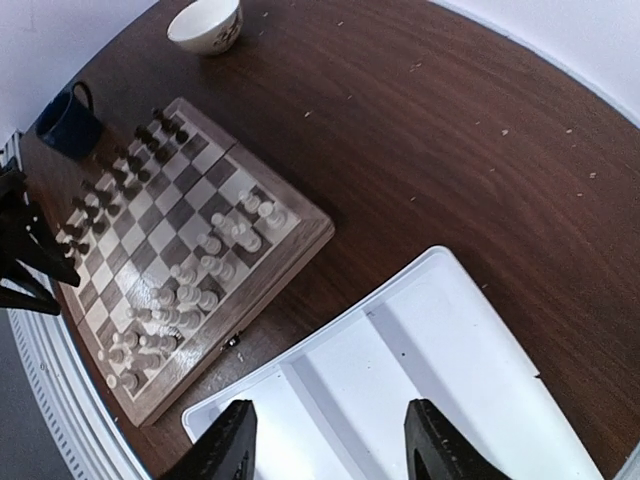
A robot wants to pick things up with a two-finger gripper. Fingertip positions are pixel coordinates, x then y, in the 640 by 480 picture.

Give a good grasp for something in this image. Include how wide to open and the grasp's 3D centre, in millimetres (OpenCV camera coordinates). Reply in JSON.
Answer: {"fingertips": [[151, 121], [195, 134]], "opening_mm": 89, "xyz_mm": [-187, -134, 372]}

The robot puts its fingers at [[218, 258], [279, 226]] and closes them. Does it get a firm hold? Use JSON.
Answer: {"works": false, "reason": "blocked"}

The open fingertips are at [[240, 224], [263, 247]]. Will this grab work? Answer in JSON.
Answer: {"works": true}

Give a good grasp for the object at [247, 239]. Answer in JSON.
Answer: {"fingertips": [[248, 216], [250, 263]]}

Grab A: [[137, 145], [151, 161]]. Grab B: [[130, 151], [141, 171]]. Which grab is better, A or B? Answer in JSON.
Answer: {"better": "B", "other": "slips"}

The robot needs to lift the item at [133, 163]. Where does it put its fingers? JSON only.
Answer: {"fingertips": [[125, 168], [140, 153]]}

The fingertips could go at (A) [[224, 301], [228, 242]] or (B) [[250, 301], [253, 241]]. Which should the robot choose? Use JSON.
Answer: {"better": "A", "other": "misses"}

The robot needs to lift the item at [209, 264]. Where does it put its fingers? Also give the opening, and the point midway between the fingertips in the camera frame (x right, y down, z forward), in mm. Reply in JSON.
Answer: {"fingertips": [[216, 289], [234, 254]], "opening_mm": 35, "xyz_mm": [-89, 30, 293]}

